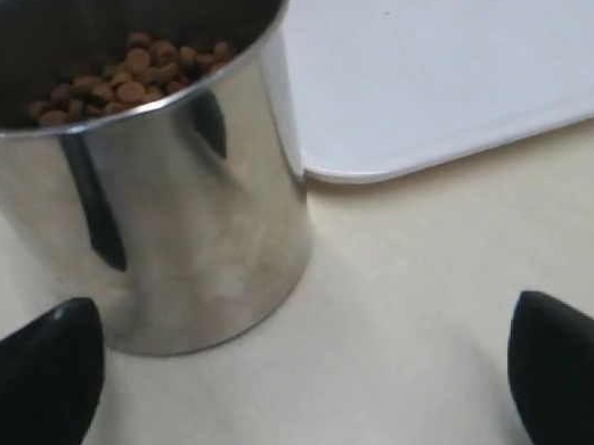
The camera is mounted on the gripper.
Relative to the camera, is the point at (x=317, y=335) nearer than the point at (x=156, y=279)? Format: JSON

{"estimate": false}

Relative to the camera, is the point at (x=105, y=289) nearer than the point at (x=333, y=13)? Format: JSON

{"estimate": true}

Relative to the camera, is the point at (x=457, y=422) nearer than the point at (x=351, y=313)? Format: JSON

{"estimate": true}

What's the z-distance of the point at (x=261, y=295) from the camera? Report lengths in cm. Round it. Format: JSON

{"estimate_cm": 15}

